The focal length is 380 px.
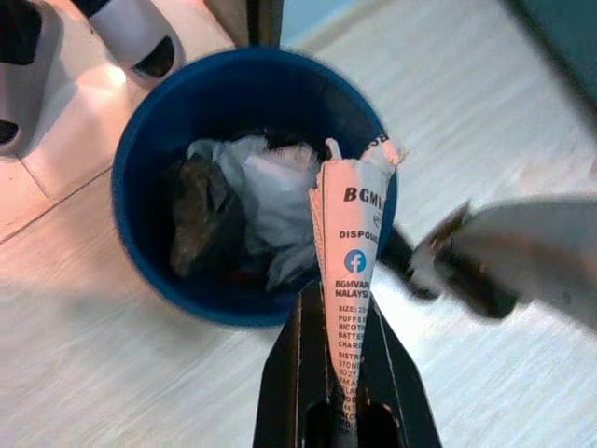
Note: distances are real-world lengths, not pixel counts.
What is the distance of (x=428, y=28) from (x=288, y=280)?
60.3cm

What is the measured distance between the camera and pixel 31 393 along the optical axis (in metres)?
0.59

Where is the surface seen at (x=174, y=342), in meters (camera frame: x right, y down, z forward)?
(-0.209, 0.196, 0.629)

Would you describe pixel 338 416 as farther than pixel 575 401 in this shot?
No

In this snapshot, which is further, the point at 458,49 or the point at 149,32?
the point at 458,49

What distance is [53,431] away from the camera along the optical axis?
58.9cm

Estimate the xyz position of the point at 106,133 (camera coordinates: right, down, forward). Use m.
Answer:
(-0.342, -0.159, 0.666)

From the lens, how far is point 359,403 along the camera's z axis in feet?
0.22

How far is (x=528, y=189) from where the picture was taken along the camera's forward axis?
29.07 inches

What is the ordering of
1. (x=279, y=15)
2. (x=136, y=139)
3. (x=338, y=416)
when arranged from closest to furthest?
1. (x=338, y=416)
2. (x=136, y=139)
3. (x=279, y=15)

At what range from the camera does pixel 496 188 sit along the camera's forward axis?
28.92 inches

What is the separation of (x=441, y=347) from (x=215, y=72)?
57.1cm

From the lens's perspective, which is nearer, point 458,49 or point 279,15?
point 279,15

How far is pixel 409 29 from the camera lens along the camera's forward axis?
29.93 inches

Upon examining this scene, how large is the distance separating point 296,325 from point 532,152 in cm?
83.3

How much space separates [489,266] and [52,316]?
64.6cm

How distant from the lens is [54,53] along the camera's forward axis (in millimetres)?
652

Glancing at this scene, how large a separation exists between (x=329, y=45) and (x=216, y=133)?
328 mm

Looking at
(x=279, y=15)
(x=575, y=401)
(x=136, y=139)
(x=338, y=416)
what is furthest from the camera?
(x=575, y=401)

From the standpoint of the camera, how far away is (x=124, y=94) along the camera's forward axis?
680mm

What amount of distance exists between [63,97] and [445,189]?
70.9 cm

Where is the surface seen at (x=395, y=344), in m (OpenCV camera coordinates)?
(0.019, 0.025, 0.077)

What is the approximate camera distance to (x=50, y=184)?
64.7cm
